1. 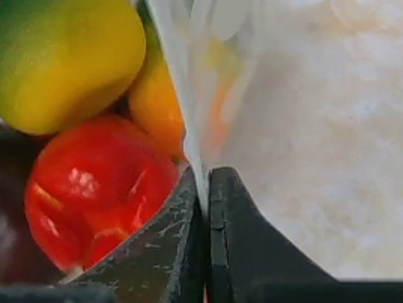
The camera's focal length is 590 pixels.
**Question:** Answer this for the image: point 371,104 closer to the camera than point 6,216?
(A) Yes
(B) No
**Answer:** B

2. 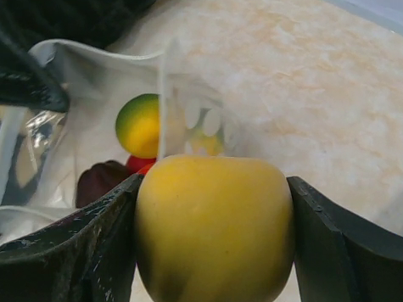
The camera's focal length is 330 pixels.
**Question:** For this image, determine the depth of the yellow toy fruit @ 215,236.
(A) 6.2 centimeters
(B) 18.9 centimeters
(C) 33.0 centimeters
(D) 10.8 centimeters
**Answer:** D

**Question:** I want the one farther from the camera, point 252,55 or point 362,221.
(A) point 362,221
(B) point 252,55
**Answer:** B

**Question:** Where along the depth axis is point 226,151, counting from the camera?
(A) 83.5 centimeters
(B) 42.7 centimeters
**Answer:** B

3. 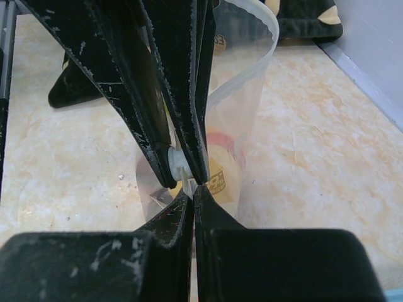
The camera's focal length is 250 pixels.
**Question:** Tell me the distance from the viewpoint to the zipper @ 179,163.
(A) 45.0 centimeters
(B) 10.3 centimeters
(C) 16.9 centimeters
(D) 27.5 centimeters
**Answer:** B

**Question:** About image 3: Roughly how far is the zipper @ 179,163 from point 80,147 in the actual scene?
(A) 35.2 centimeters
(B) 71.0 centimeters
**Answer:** A

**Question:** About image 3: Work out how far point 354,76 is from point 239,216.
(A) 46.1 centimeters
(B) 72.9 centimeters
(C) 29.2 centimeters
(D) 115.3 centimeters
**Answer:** A

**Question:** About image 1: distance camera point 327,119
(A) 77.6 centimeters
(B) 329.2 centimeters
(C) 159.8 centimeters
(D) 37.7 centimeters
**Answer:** D

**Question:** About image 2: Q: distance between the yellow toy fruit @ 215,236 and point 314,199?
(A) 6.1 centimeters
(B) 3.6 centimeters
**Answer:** B

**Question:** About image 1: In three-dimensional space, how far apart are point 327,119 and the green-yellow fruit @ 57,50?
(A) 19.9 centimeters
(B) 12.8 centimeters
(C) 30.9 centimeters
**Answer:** A

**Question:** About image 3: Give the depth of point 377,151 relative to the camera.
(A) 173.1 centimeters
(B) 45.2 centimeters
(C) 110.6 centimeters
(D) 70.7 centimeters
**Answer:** B

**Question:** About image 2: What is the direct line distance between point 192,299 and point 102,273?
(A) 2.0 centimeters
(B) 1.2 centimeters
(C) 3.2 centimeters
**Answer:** C

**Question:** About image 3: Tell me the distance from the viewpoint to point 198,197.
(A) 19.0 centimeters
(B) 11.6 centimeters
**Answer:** B

